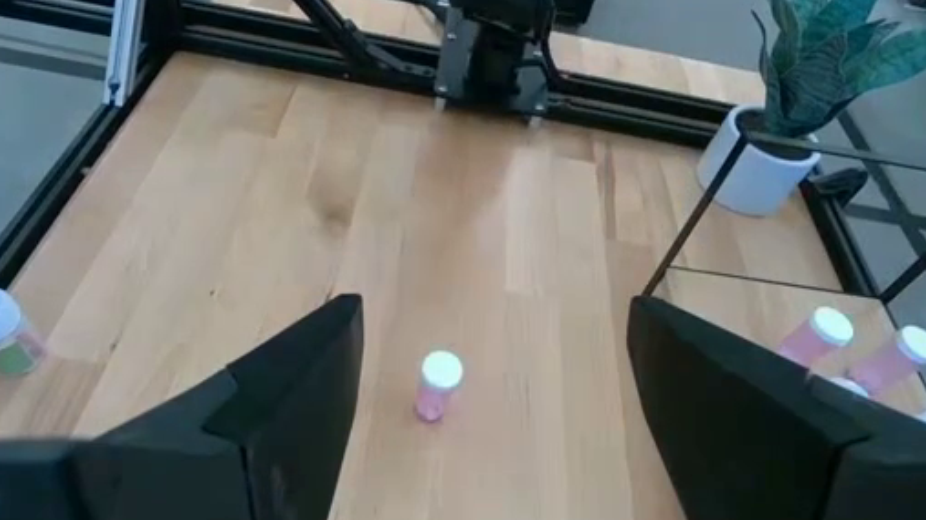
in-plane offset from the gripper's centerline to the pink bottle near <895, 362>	12.2 inches right, 7.1 inches down
